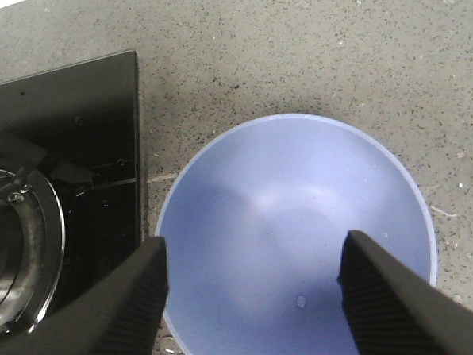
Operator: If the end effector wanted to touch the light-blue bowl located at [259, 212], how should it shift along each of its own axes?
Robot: Right 0.1 in, down 2.6 in and forward 5.9 in.
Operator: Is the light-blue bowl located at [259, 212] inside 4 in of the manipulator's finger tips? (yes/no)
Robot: No.
